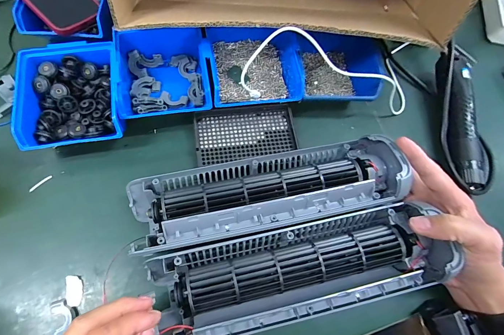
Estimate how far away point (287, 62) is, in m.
0.365
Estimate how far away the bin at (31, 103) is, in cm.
36.6
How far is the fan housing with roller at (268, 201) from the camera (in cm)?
31.6
